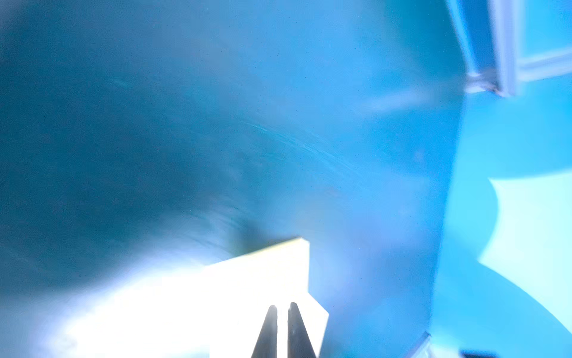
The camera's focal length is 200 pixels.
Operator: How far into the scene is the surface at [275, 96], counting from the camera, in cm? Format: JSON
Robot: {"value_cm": 16.4}
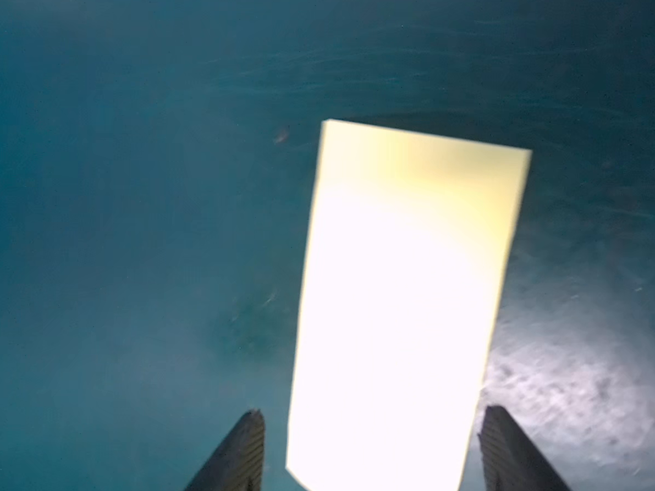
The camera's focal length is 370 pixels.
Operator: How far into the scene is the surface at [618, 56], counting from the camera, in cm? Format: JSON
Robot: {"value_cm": 11.7}
